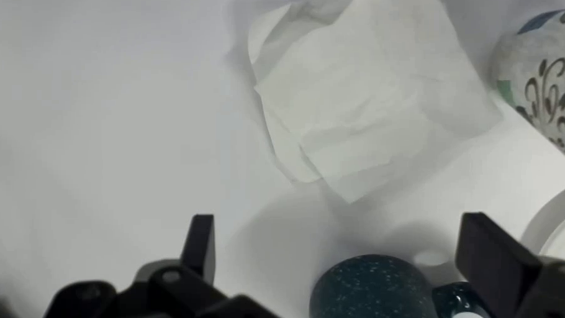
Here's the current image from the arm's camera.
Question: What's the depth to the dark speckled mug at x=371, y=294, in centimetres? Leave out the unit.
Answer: 28.7

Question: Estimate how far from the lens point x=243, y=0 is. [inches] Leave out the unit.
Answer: 10.9

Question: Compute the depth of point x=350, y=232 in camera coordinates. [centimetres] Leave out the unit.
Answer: 34.1

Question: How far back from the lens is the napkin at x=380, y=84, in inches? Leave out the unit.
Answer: 11.7

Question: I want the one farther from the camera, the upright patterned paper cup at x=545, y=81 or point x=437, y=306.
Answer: point x=437, y=306

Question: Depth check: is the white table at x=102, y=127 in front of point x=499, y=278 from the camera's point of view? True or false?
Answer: false

